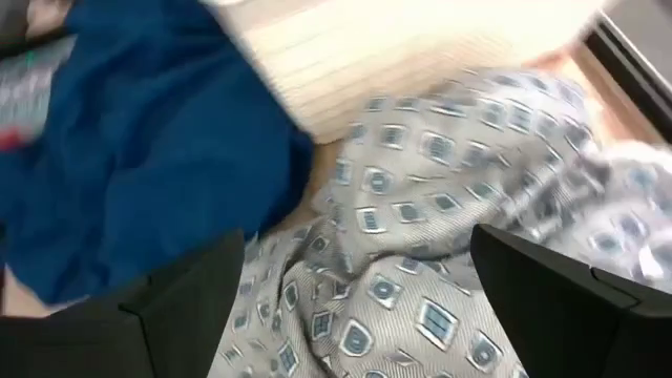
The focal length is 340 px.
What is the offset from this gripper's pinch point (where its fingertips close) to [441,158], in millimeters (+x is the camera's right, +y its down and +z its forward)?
(52, -37, 92)

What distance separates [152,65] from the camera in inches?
12.67

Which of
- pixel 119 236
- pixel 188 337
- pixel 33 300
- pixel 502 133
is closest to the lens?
pixel 188 337

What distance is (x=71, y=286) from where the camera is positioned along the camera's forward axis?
0.358 m

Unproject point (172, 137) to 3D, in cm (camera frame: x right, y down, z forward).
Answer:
(-14.8, -4.8, 31.0)

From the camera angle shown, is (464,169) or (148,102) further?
(148,102)

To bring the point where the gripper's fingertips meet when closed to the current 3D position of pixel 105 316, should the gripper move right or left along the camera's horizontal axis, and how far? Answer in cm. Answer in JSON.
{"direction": "left", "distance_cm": 4.8}

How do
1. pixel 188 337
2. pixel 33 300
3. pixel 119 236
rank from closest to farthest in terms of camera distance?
pixel 188 337
pixel 119 236
pixel 33 300

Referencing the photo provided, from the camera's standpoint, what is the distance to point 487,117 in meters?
0.197

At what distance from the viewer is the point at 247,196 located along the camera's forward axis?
304 mm

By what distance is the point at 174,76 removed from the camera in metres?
0.322

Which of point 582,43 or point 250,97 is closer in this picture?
point 250,97

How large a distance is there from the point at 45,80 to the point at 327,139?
1.241 ft

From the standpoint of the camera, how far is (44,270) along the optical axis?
1.164 ft

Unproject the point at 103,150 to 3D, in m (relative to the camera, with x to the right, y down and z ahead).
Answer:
(-0.232, -0.039, 0.339)

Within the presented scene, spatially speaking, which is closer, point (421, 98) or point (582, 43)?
point (421, 98)

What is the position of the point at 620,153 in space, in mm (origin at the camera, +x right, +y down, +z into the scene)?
(241, -30, 286)

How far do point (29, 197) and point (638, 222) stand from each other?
58.9 centimetres

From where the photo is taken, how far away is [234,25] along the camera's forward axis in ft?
0.666

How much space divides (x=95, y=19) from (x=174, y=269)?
14.34 inches

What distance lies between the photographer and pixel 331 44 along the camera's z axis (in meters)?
0.243

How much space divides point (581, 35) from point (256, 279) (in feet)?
1.395

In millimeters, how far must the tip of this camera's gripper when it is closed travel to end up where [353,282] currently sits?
117

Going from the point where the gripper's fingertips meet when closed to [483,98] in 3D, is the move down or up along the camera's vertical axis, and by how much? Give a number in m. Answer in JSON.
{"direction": "up", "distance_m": 0.072}

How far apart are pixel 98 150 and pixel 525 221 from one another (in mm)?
395

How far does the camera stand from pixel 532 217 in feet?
0.845
